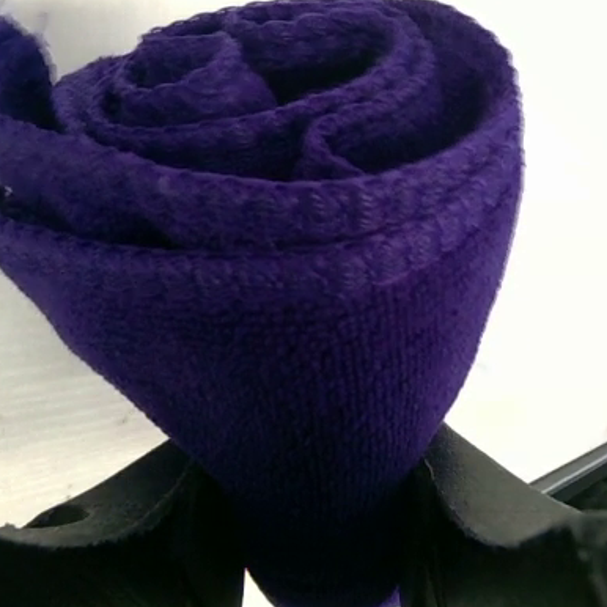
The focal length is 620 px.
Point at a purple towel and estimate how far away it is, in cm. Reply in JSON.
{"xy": [253, 211], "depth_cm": 5.8}
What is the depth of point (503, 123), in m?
0.071
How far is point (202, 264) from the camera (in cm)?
5.9
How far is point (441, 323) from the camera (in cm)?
7.2
